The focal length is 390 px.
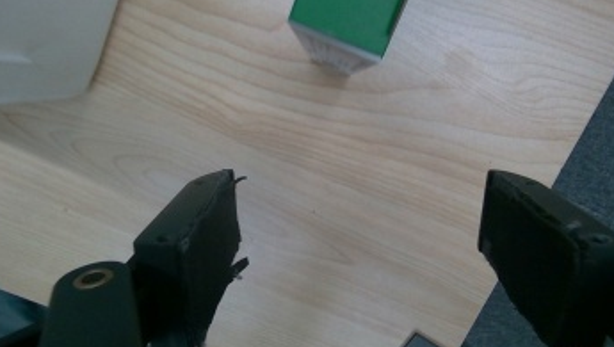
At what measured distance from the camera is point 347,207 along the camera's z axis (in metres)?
0.26

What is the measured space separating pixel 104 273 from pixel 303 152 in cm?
19.1

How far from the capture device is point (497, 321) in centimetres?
97.7

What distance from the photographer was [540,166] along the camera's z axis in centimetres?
24.4

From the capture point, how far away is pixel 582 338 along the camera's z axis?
6.8 cm

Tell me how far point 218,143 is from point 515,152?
19.4 cm

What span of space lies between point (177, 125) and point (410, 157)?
15.3 centimetres

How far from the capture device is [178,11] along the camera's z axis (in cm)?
24.1

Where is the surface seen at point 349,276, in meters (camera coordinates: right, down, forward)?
(0.030, 0.072, 0.270)

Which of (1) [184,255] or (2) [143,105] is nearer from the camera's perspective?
(1) [184,255]

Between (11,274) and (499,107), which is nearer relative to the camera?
(499,107)

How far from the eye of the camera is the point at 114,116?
0.26m

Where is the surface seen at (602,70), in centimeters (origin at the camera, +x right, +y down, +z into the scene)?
(18.3, -6.4, 22.8)

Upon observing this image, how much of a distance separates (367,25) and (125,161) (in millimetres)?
214

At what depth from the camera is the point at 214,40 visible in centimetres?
24.3

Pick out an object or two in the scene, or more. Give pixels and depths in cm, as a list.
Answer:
- carton (358, 6): 10.1 cm

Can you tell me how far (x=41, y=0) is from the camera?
0.18 m

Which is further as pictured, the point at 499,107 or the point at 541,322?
the point at 499,107
